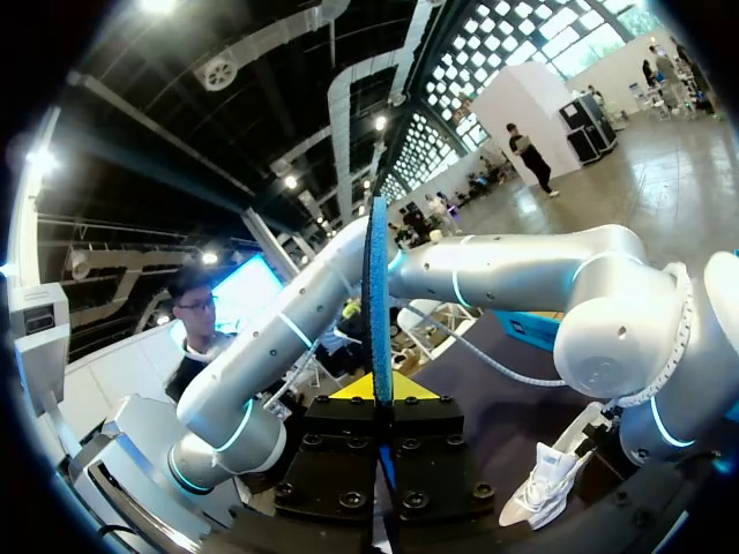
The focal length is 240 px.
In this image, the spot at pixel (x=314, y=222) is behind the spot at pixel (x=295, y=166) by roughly 1.53 m.
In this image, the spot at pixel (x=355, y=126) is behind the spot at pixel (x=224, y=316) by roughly 4.81 m.
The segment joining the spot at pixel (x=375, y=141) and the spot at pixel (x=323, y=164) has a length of 1.93 m.
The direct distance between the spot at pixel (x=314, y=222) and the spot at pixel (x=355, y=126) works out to 3.49 m.
